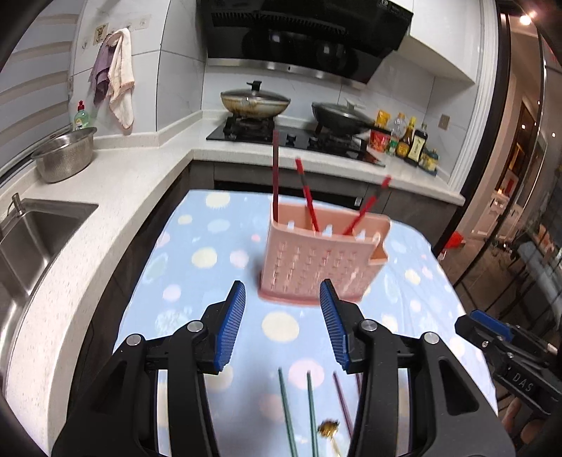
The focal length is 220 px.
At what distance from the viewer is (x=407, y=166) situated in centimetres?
100.0

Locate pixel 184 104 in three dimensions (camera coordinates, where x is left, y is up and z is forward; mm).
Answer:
(443, 561, 797)

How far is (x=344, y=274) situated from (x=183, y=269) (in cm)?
26.1

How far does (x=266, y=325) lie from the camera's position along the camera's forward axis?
0.29 m

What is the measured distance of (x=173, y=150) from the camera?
0.62 m

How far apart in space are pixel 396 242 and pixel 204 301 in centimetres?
48.2

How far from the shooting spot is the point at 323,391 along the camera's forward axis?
22.0cm

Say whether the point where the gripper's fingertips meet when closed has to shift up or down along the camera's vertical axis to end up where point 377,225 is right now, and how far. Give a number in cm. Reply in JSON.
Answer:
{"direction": "up", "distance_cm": 3.9}

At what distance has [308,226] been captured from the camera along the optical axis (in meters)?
0.31

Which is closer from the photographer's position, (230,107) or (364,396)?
(364,396)

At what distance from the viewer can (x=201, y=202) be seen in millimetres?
500

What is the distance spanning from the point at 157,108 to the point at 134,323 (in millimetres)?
669

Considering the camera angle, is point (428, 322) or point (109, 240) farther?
point (428, 322)

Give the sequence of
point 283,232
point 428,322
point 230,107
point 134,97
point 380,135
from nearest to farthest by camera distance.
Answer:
point 283,232
point 428,322
point 134,97
point 230,107
point 380,135

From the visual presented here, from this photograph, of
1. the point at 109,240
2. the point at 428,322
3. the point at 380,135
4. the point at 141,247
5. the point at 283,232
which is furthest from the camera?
the point at 380,135

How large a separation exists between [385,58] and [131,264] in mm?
1548

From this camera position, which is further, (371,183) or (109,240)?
(371,183)

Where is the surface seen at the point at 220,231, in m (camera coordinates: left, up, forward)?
(0.124, -0.007, 0.428)

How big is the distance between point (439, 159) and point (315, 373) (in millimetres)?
1361

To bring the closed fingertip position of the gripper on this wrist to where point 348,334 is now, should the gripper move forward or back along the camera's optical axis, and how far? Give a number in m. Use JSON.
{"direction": "back", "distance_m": 0.058}

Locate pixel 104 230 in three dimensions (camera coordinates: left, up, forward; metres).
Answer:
(0.314, -0.004, 0.289)

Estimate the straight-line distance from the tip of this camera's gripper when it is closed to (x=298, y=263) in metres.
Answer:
0.15

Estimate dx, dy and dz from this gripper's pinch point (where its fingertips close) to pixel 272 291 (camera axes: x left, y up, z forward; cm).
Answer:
(1.4, -6.1, 18.7)

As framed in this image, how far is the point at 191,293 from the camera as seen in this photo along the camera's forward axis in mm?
306

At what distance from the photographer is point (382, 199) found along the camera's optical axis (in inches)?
33.09

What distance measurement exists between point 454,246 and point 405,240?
1148 mm

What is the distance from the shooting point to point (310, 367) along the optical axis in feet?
0.81
